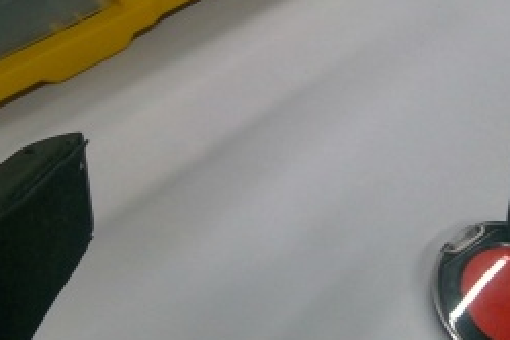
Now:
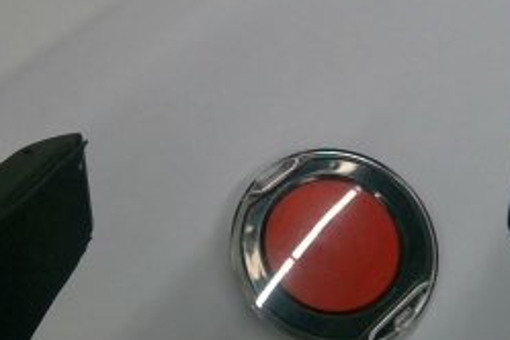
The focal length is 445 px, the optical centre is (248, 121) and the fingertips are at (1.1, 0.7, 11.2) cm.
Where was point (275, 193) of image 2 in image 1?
[466, 253]
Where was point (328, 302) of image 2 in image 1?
out of view
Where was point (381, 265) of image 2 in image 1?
out of view
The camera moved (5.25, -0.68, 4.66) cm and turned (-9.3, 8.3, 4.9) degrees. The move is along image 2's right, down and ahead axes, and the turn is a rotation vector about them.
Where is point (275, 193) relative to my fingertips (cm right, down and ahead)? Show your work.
In image 1: (466, 253)
Lens distortion: small
Corrected for the turn = (466, 253) rotated by (9.3, -8.3, -4.9) degrees = (392, 158)
Disparity in x = 392 - 275 = 117 px
Pixels from centre = 392 - 248 = 144 px
Depth = (focal length * move right - pixels from centre * move ahead) / disparity = (445 * 5.25 - 144 * 4.66) / 117 = (2336.25 - 671.04) / 117 = 1665.21 / 117 = 14.2 cm
Right of the camera = (x - centre x) * depth / focal length = (275 - 248) * 14.2 / 445 = 0.9 cm
Down from the camera = (y - centre y) * depth / focal length = (193 - 121) * 14.2 / 445 = 2.3 cm
From the fingertips = (right, down, depth) - fingertips = (0.9, 2.3, 14.2) - (1.1, 0.7, 11.2) = (-0.2, 1.6, 3.0) cm
Would the fingertips close on that exact spot? no
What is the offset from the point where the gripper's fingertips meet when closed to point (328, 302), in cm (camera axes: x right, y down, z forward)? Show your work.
In image 1: out of view, so can't triangulate
Depth ≈ 12.3 cm
Right of the camera = (x - centre x) * depth / focal length = (328 - 248) * 12.3 / 445 = 2.2 cm
Down from the camera = (y - centre y) * depth / focal length = (302 - 121) * 12.3 / 445 = 5.0 cm
From the fingertips = (right, down, depth) - fingertips = (2.2, 5.0, 12.3) - (1.1, 0.7, 11.2) = (1.1, 4.3, 1.1) cm
Would the fingertips close on that exact spot? no
